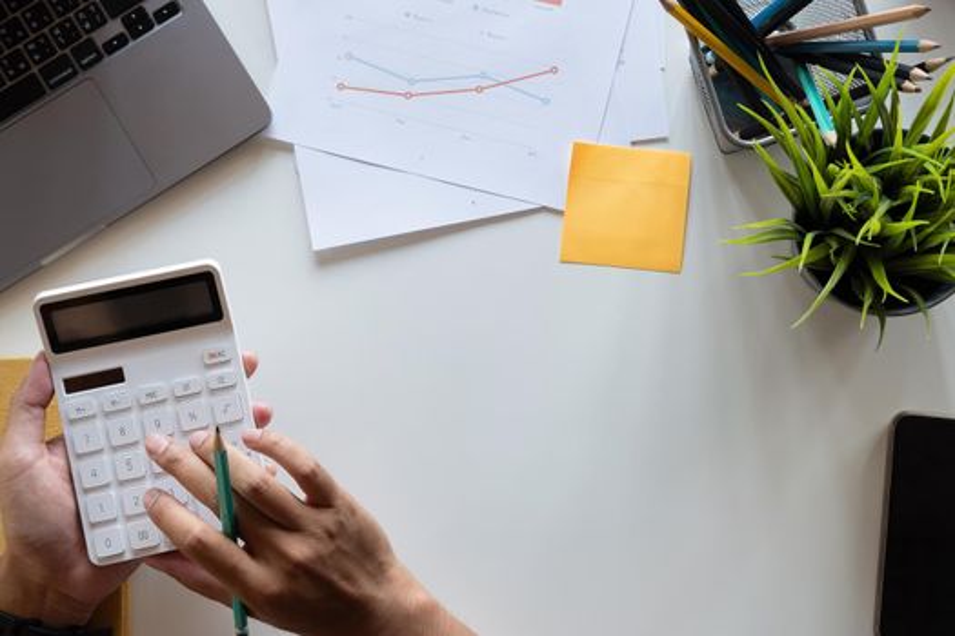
Please report the distance between the lens and the orange sticky note at column 626, row 208. Answer in cm. Round it. Number only.
87
Please report the distance between the lens and the green pencil at column 861, row 46. Answer in cm. Round it. Number only.
78
Please report the distance between the lens and the white calculator at column 139, row 389. Answer in cm. Round it. Number only.
78
Please report the distance between the lens and the white paper sheet at column 382, row 200. Answer in cm. Round it. Number only.
86
Please report the distance between the lens and the point at column 766, row 115. Answer in cm. Round it. Number only.
83
Please report the distance between the lens and the calculator display screen at column 131, row 313. Answer in cm. Round it. Number only.
78
